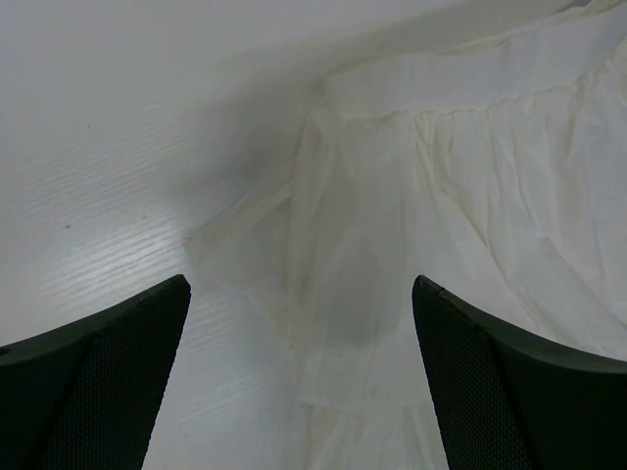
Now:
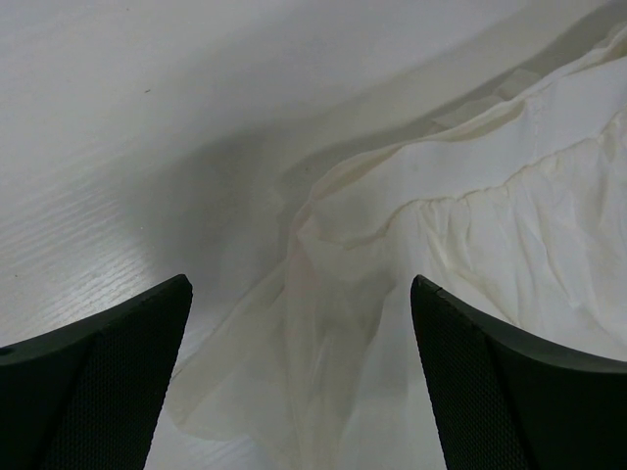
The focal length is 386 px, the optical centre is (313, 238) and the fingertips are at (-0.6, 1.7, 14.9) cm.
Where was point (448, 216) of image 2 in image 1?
[435, 127]
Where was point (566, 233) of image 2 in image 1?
[537, 168]
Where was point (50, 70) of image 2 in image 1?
out of view
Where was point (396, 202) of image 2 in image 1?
[393, 105]
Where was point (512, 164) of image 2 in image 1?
[495, 93]
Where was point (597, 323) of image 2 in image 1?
[556, 251]
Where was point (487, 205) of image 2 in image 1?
[469, 124]
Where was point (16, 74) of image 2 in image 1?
out of view
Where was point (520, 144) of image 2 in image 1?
[503, 77]
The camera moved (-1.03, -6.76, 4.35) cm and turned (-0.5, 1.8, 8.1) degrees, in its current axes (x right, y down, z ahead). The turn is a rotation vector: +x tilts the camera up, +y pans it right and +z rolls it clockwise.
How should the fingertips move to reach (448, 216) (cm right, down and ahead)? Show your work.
Same point in image 1: (435, 127)
Lens distortion: small
Without the rotation = (435, 127) rotated by (0.5, -1.8, -8.1) degrees = (405, 109)
Parallax in y = 109 − 216 = -107 px
Pixels from centre = 109 − 238 = -129 px
Depth = (focal length × move down − pixels from centre × move ahead) ÷ parallax = (386 × (-6.76) − (-129) × 4.35) ÷ (-107) = (-2609.36 − (-561.15)) ÷ (-107) = -2048.21 ÷ (-107) = 19.1 cm
Right of the camera = (x − centre x) × depth ÷ focal length = (448 − 313) × 19.1 ÷ 386 = 6.7 cm
Down from the camera = (y − centre y) × depth ÷ focal length = (216 − 238) × 19.1 ÷ 386 = -1.1 cm
Offset = (right, down, depth) − fingertips = (6.7, -1.1, 19.1) − (-0.6, 1.7, 14.9) = (7.3, -2.8, 4.2) cm
Would the fingertips close on that exact spot? no
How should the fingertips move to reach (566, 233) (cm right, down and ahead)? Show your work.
Same point in image 1: (537, 168)
Lens distortion: small
Without the rotation = (537, 168) rotated by (0.5, -1.8, -8.1) degrees = (509, 136)
Parallax in y = 136 − 233 = -97 px
Pixels from centre = 136 − 238 = -102 px
Depth = (focal length × move down − pixels from centre × move ahead) ÷ parallax = (386 × (-6.76) − (-102) × 4.35) ÷ (-97) = (-2609.36 − (-443.7)) ÷ (-97) = -2165.66 ÷ (-97) = 22.3 cm
Right of the camera ≈ 14.8 cm
Down from the camera ≈ -0.3 cm
Offset = (right, down, depth) − fingertips = (14.8, -0.3, 22.3) − (-0.6, 1.7, 14.9) = (15.4, -2.0, 7.4) cm
Would the fingertips close on that exact spot? no
